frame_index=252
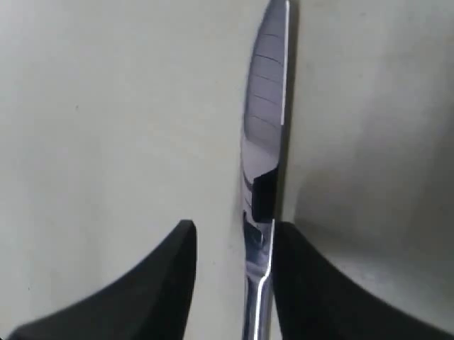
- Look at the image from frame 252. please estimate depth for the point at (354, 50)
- 0.096m
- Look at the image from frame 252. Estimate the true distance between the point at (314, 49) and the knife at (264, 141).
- 0.033m
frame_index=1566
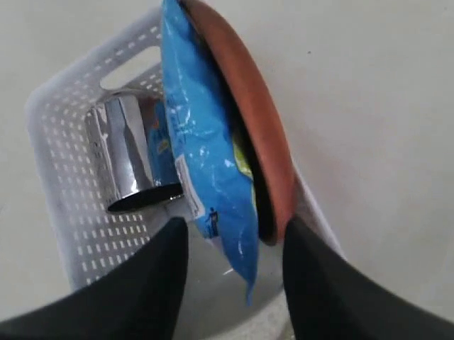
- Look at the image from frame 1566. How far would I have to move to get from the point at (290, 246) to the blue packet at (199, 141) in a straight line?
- 0.055m
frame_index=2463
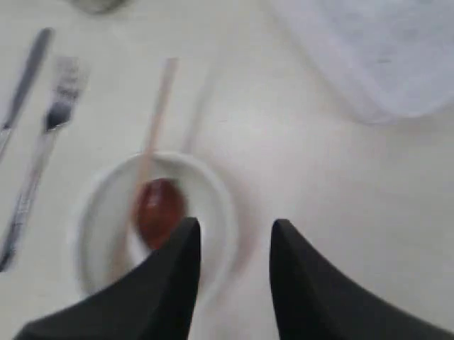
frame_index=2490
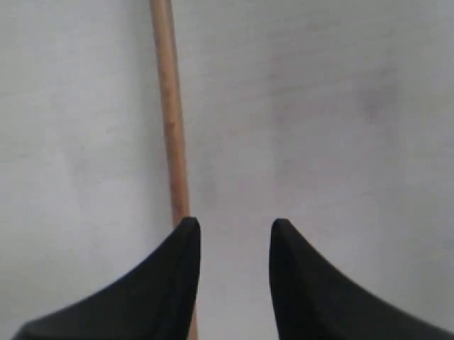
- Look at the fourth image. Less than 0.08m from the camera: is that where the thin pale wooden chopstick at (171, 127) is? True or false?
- false
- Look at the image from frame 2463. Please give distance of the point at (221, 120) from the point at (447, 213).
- 0.192m
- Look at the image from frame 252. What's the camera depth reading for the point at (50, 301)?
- 0.268m
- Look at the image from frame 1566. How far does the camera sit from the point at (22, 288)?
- 0.327m
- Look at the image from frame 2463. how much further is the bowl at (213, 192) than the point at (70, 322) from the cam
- 0.240m
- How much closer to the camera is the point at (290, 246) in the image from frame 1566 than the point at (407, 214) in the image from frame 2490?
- 0.053m
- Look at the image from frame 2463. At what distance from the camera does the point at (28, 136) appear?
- 0.336m
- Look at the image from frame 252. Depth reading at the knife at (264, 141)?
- 0.116m
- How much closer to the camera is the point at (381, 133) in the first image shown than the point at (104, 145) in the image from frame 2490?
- 0.041m
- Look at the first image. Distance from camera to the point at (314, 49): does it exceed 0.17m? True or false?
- false
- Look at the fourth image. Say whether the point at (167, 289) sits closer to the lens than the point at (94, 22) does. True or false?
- true
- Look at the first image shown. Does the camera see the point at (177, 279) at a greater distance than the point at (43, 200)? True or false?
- false
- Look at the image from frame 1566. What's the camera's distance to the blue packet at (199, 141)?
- 0.139m
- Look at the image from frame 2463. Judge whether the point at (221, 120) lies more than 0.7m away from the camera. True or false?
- false
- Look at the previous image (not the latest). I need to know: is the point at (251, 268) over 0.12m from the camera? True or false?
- true
